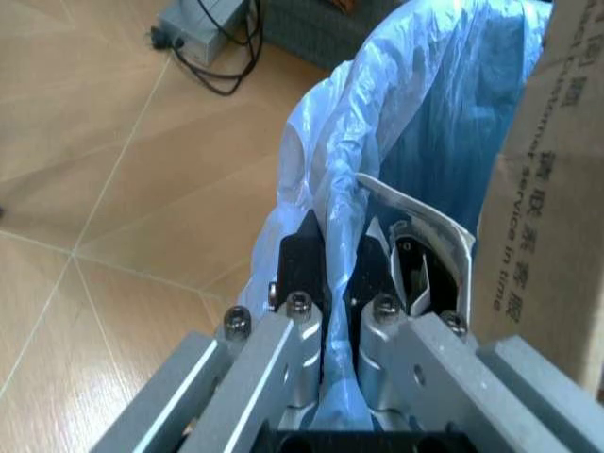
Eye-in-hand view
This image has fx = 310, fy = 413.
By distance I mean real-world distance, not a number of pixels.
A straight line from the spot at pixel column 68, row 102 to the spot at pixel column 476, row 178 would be 27.4 in long.
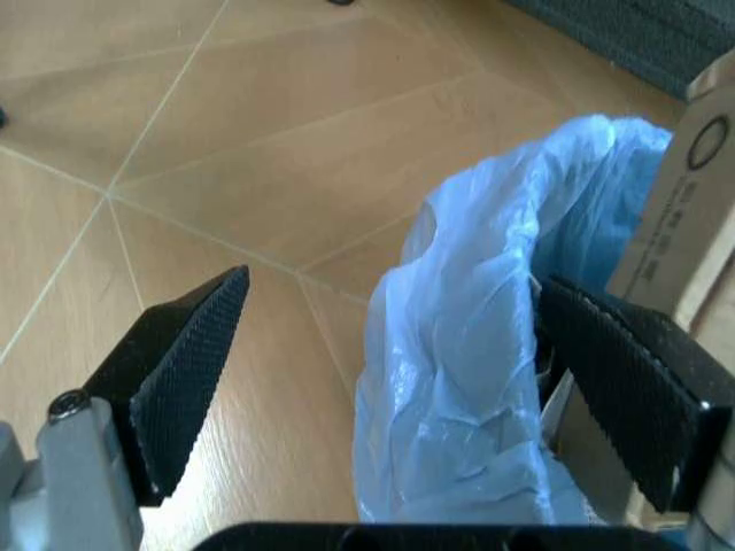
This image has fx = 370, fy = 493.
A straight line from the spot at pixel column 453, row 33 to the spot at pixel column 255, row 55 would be 13.3 in long.
